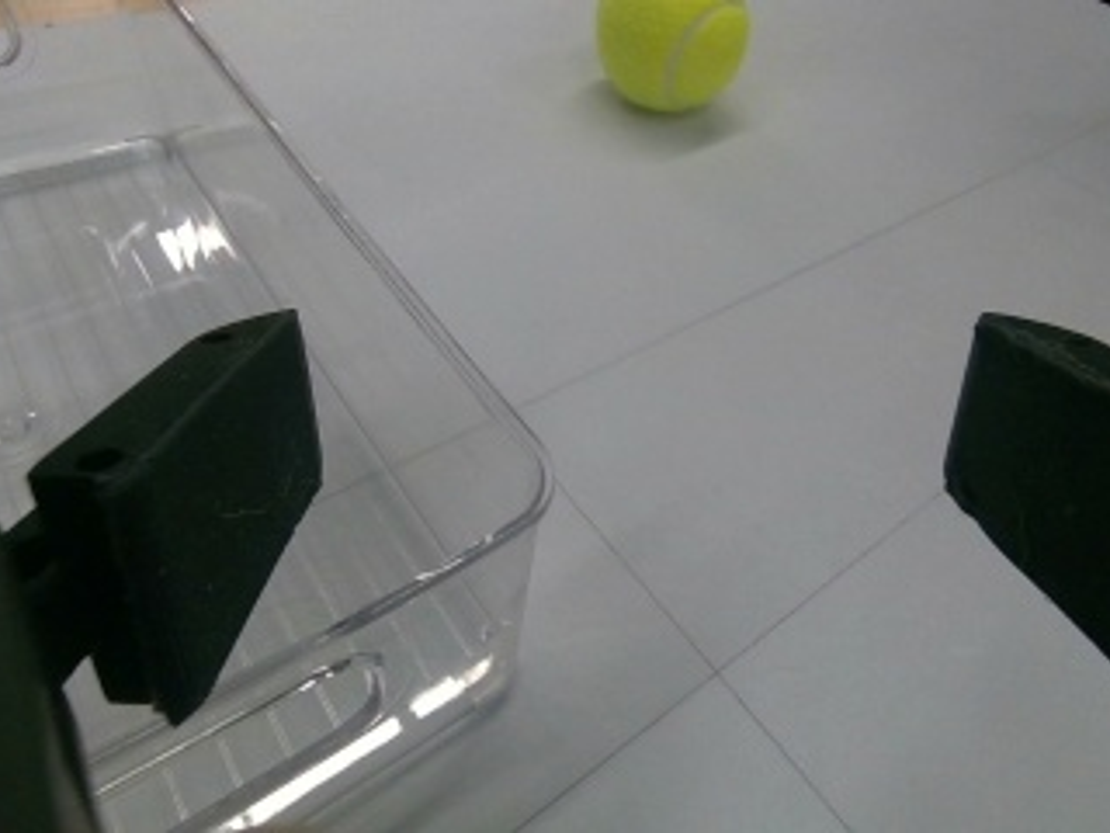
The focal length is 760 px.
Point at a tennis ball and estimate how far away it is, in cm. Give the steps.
Position in the image: (671, 43)
Endpoints: (601, 55), (740, 55)
Size in pixels = 740 - 601 = 139 px
Real size: about 5.8 cm
Distance from the camera = focal length * real size / size in pixels = 760 * 5.8 / 139 = 31.7 cm
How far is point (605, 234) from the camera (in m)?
0.283
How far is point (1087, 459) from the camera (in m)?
0.076
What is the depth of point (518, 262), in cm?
26.5
